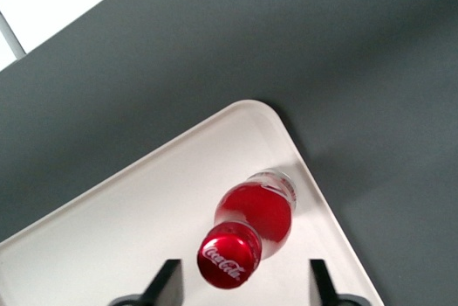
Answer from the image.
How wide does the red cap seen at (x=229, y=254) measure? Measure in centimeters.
3.2 cm
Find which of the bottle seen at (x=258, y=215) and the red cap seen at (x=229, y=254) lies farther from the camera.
The bottle
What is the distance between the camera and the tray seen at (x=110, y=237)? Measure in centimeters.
34.6 cm
